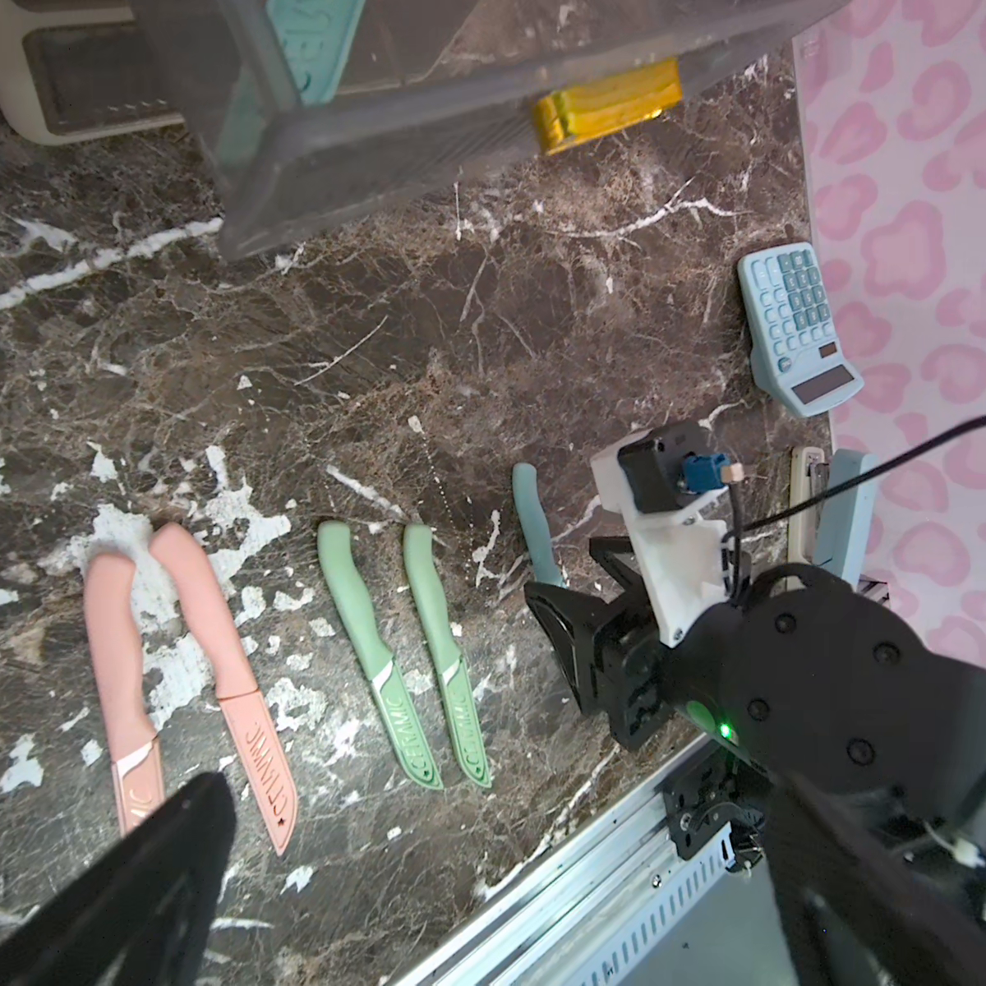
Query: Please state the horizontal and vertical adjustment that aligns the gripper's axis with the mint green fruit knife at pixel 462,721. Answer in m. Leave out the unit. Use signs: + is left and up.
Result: (+0.021, -0.189)
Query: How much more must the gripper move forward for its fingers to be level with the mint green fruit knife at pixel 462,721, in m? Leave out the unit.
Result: 0.186
